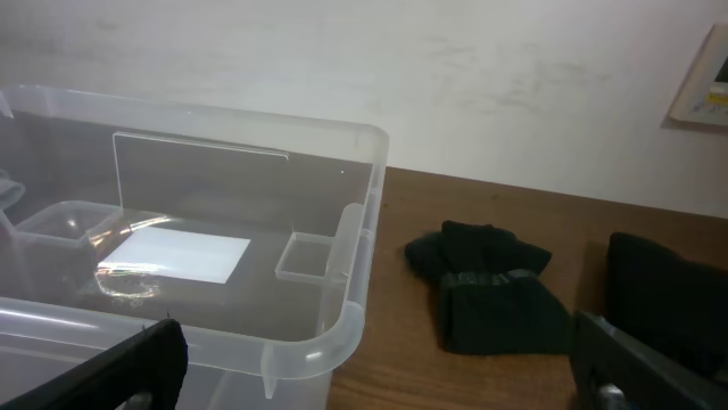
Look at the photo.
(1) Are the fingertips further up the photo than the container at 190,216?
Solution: No.
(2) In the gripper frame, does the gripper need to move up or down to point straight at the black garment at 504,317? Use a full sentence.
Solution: In the tool frame, the vertical direction toward the black garment at 504,317 is down.
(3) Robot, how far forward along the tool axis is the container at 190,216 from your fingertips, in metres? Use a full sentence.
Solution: The remaining forward travel before the fingers are even with the container at 190,216 is 0.303 metres.
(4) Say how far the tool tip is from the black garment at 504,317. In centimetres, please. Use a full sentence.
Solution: From the end effector fingertips to the black garment at 504,317 it is 25.4 centimetres.
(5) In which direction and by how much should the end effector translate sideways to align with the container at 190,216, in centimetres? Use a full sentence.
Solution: To line the gripper up with the container at 190,216, it needs to move 19.7 centimetres to the left.
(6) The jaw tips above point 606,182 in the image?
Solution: No.
